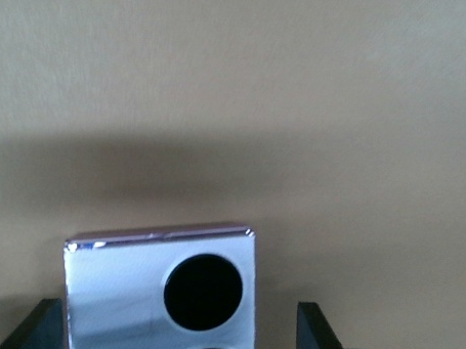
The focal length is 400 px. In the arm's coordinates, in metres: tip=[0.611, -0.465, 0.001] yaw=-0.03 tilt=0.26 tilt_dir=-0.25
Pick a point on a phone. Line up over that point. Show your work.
Phone: pixel (160, 299)
Where the gripper would land: (181, 310)
Gap right in the picture: about -0.009 m
Gap up in the picture: about 0.012 m
Picture right, in the arm's axes = (cos(yaw), sin(yaw)) = (cos(-0.03), sin(-0.03)) = (1.000, -0.030)
Picture up, in the arm's axes = (-sin(yaw), cos(yaw)) = (0.030, 1.000)
Move = gap right * picture right + gap up * picture up = -0.009 * (1.000, -0.030) + 0.012 * (0.030, 1.000) = (-0.009, 0.012) m
Goal = tip + move = (0.611, -0.465) + (-0.009, 0.012) = (0.602, -0.453) m
Distance to move = sqrt((-0.009)^2 + 0.012^2) = 0.015 m
Already lined up (within 0.02 m)? 0.015 < 0.02, so yes
